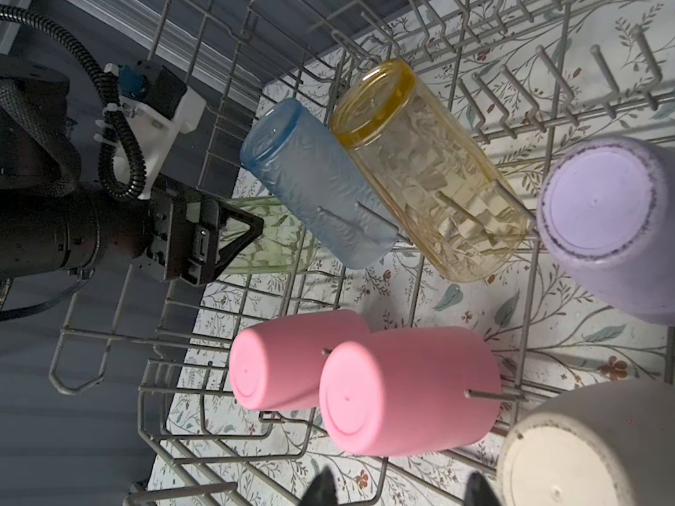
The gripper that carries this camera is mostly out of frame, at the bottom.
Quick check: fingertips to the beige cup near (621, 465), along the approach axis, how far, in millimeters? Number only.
38
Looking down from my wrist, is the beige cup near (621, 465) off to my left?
No
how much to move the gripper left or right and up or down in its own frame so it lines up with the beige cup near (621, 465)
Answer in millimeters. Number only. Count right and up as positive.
[73, -37]
